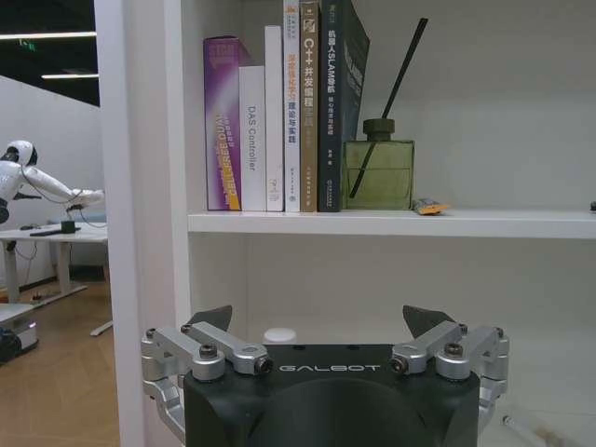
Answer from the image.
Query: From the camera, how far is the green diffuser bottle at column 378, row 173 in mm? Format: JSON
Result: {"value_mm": 469}
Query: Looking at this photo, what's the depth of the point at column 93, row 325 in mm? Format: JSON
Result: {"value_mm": 2745}
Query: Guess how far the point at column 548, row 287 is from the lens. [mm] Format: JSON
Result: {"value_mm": 586}
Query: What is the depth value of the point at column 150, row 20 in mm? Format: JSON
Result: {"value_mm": 605}
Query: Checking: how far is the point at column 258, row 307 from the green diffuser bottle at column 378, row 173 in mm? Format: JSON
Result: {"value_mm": 325}
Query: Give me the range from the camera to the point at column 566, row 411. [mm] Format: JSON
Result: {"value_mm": 607}
